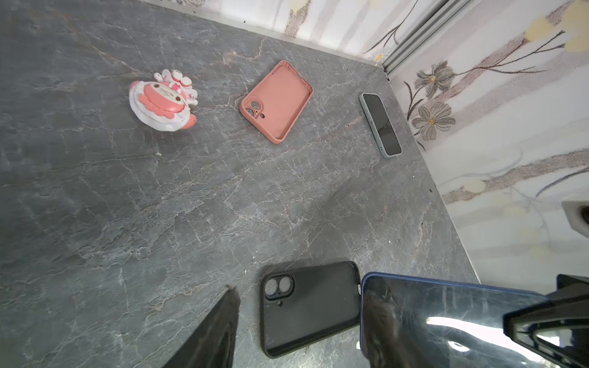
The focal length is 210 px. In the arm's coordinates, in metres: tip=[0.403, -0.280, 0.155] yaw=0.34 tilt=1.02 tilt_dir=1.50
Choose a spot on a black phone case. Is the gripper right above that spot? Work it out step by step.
Black phone case: at (320, 309)
Spot straight below the gripper: (220, 292)
Gap right in the image: about 0.123 m
Gap up in the image: about -0.021 m
Image right, in the arm's axes = (cos(yaw), sin(yaw)) = (cos(0.34), sin(0.34)) = (0.943, 0.333)
Image up, in the arm's axes = (-sin(yaw), cos(yaw)) = (-0.333, 0.943)
Move = gap right * image right + gap up * image up = 0.123 * (0.943, 0.333) + (-0.021) * (-0.333, 0.943) = (0.123, 0.021) m
Target = tip + move = (0.403, -0.280) + (0.123, 0.021) = (0.526, -0.259) m
Length of the move = sqrt(0.123^2 + 0.021^2) = 0.125 m
Lined up (within 0.02 m)? 0.125 >= 0.02, so no
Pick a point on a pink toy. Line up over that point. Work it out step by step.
Pink toy: at (160, 100)
Spot straight below the gripper: (220, 292)
Gap right in the image: about -0.087 m
Gap up in the image: about 0.156 m
Image right, in the arm's axes = (cos(yaw), sin(yaw)) = (cos(0.34), sin(0.34)) = (0.943, 0.333)
Image up, in the arm's axes = (-sin(yaw), cos(yaw)) = (-0.333, 0.943)
Move = gap right * image right + gap up * image up = -0.087 * (0.943, 0.333) + 0.156 * (-0.333, 0.943) = (-0.134, 0.118) m
Target = tip + move = (0.403, -0.280) + (-0.134, 0.118) = (0.269, -0.162) m
Length of the move = sqrt((-0.134)^2 + 0.118^2) = 0.179 m
Lined up already (within 0.02 m)? 0.179 >= 0.02, so no
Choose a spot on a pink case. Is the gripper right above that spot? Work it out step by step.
Pink case: at (275, 102)
Spot straight below the gripper: (220, 292)
Gap right in the image: about 0.044 m
Gap up in the image: about 0.247 m
Image right, in the arm's axes = (cos(yaw), sin(yaw)) = (cos(0.34), sin(0.34)) = (0.943, 0.333)
Image up, in the arm's axes = (-sin(yaw), cos(yaw)) = (-0.333, 0.943)
Move = gap right * image right + gap up * image up = 0.044 * (0.943, 0.333) + 0.247 * (-0.333, 0.943) = (-0.041, 0.248) m
Target = tip + move = (0.403, -0.280) + (-0.041, 0.248) = (0.362, -0.032) m
Length of the move = sqrt((-0.041)^2 + 0.248^2) = 0.251 m
Lined up (within 0.02 m)? 0.251 >= 0.02, so no
